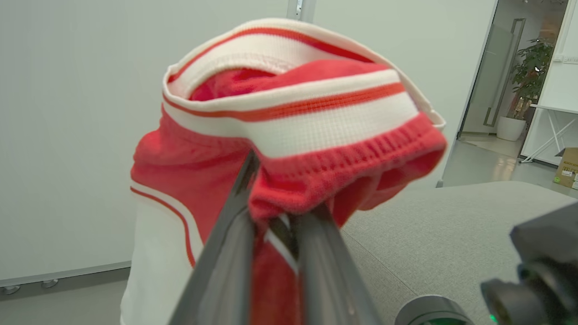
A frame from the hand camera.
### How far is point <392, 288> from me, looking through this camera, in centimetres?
About 50.0 cm.

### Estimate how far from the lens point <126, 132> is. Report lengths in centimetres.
That's 65.5 cm.

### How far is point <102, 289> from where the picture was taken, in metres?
Roughly 0.731 m.

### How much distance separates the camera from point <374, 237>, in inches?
It's roughly 23.5 in from the lens.

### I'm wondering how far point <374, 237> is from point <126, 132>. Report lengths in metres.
The distance is about 0.647 m.

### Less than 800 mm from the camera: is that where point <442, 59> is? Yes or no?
no

